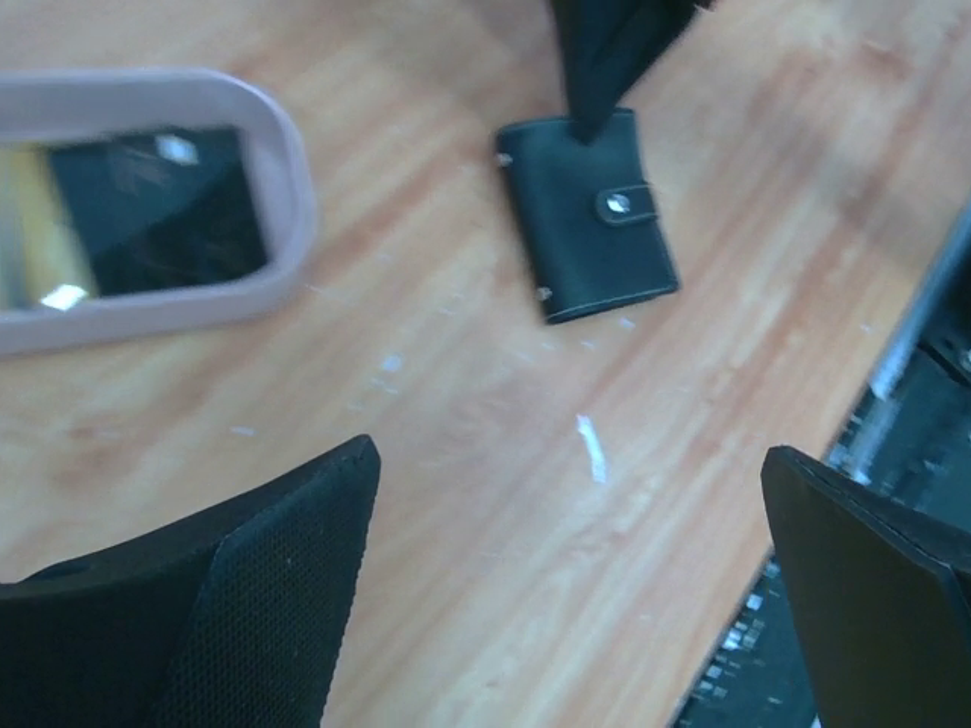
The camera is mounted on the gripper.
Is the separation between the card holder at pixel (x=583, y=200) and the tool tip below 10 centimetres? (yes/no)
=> no
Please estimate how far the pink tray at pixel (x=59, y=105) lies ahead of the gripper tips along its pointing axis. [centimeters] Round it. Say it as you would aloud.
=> seventeen centimetres
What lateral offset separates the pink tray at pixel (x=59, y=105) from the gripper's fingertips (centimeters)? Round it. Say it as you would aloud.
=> twenty-one centimetres to the left
